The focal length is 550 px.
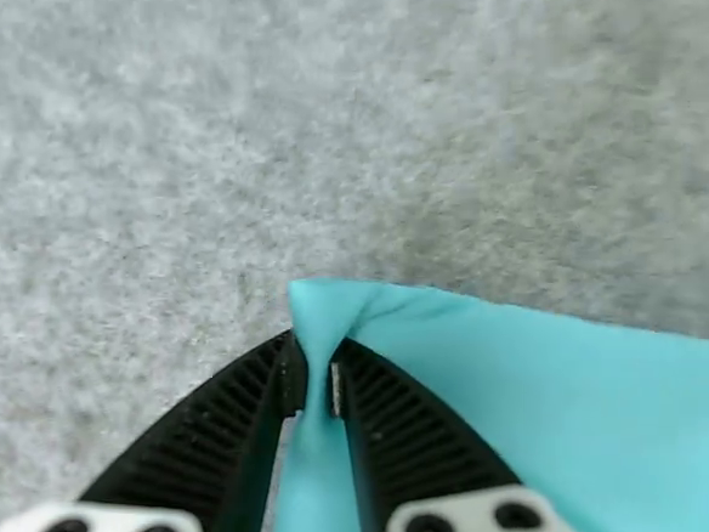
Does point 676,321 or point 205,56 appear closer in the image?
point 205,56

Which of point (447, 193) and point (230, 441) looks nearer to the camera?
point (230, 441)

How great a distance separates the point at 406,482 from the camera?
0.086 m

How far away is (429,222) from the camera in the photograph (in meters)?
0.157

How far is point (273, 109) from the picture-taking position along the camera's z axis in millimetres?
143

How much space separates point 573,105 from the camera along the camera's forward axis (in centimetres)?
15.0

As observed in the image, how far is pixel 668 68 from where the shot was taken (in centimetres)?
14.8

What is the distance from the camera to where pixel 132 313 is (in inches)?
6.00

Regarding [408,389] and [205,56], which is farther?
[205,56]

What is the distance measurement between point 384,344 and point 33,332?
0.096 metres

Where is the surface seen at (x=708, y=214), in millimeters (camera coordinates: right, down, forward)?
(100, -15, 160)

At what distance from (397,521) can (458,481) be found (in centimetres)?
1.4

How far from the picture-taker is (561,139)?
0.153m

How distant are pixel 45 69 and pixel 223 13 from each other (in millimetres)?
46

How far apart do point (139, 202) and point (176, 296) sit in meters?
0.028

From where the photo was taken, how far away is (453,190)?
0.509 ft

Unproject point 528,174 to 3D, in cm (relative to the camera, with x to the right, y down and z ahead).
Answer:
(4.9, -2.6, 15.6)

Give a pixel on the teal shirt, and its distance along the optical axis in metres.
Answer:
(543, 408), 0.151 metres
